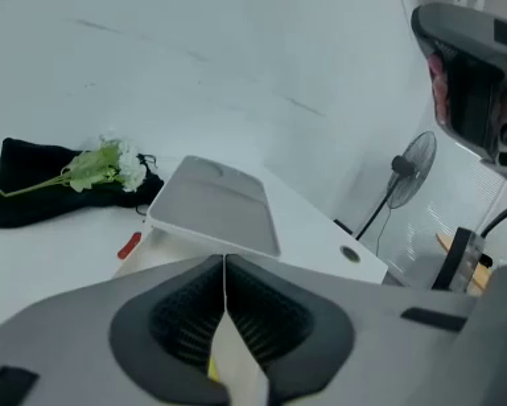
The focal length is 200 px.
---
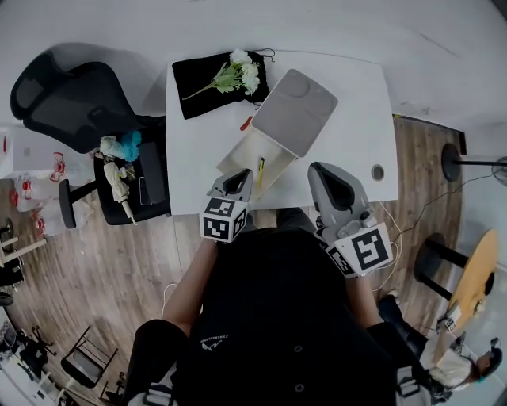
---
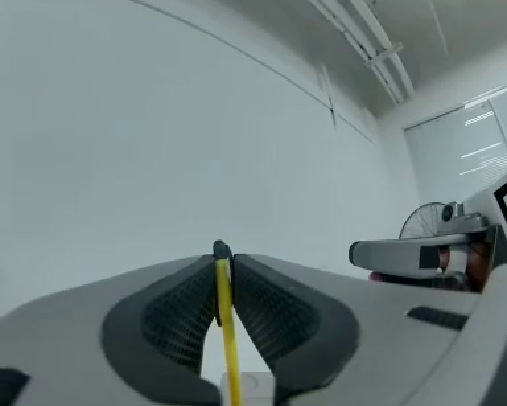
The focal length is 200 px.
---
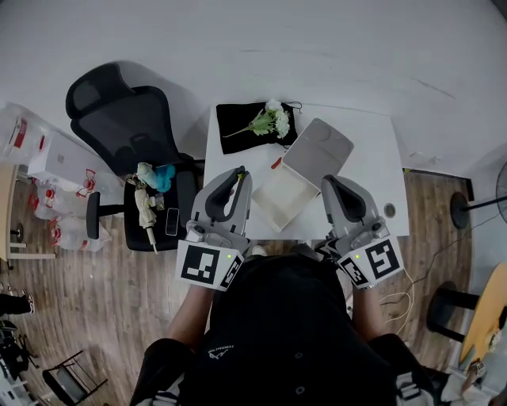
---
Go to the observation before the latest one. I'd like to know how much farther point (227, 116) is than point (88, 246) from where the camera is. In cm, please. 32.4
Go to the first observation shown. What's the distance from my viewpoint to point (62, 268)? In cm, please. 19.6
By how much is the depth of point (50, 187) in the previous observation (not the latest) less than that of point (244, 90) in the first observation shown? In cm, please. 21.3
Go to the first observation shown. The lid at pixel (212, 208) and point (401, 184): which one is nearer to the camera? lid at pixel (212, 208)
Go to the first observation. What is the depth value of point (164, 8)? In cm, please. 28.1
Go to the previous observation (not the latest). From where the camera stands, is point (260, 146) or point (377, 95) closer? point (260, 146)
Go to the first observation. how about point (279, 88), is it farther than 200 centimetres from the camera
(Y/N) N
